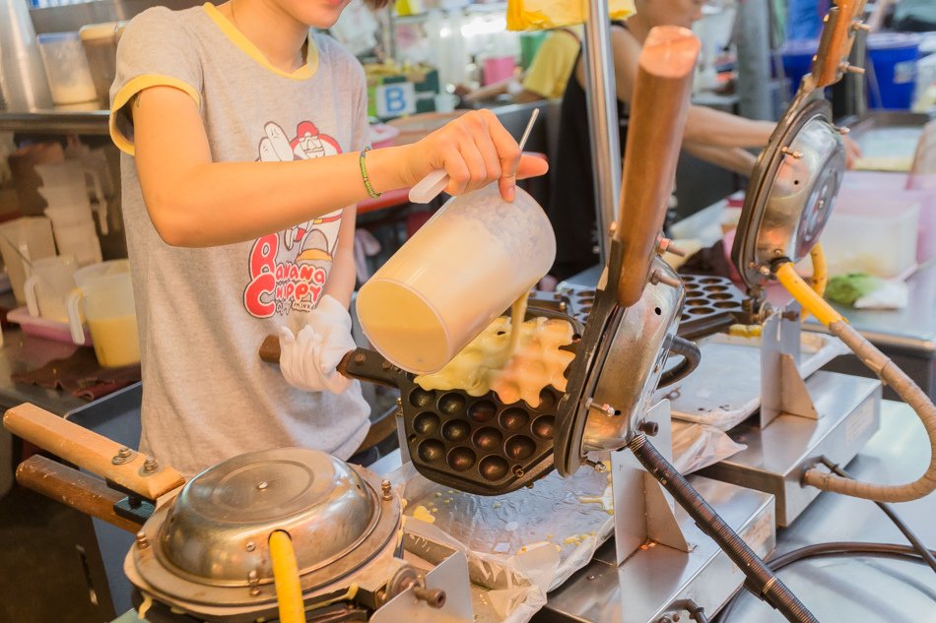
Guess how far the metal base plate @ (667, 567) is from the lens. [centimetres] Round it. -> 126 cm.
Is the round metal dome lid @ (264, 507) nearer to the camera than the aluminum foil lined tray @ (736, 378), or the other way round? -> The round metal dome lid.
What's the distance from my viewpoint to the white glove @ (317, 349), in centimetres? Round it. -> 135 cm.
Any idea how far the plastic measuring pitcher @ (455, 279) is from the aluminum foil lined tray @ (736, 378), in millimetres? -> 637 mm.
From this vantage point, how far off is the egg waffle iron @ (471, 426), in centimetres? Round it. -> 126 cm.
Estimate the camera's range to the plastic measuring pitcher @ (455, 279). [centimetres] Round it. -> 107 cm.
